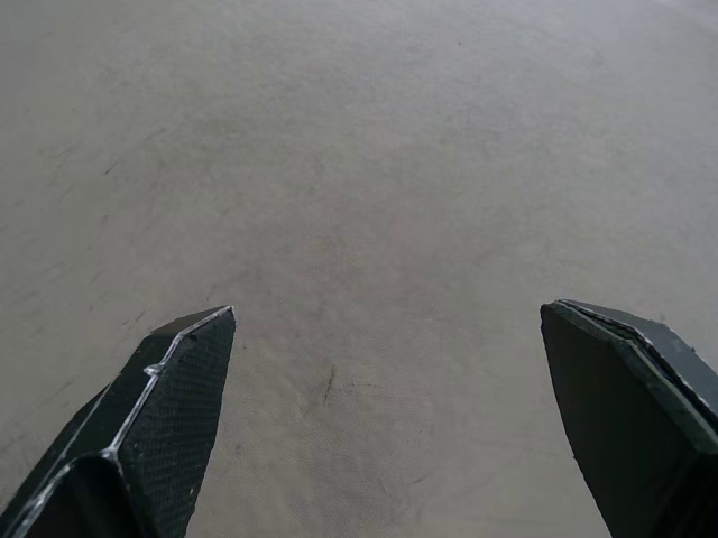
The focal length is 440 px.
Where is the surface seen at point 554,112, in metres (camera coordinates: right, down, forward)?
(0.087, -0.067, 0.189)

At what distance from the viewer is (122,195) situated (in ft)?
0.516

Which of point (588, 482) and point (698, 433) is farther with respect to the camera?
point (588, 482)

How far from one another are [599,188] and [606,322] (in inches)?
4.46

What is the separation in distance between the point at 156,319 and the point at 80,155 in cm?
7.7

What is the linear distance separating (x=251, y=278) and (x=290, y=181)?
0.042 metres

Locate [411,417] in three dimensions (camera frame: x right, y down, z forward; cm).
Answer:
(1.7, 4.3, 12.7)

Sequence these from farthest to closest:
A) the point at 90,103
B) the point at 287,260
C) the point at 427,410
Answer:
the point at 90,103 > the point at 287,260 > the point at 427,410

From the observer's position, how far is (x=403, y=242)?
0.155m

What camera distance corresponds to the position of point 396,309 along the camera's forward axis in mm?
143

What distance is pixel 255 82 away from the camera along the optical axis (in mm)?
187

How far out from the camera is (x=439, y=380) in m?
0.132

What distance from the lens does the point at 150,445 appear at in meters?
0.063

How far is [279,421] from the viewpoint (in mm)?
125

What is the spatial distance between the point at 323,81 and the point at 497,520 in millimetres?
173

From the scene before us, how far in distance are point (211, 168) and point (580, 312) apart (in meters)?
0.134

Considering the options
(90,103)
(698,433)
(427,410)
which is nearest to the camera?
(698,433)

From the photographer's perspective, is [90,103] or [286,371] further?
[90,103]

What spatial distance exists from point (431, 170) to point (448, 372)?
7.9cm

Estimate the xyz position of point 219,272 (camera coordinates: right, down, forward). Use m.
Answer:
(-0.044, 0.002, 0.146)

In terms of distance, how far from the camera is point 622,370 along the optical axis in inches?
2.69

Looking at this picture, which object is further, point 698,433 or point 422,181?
point 422,181

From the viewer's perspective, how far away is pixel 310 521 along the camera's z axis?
11.3 cm
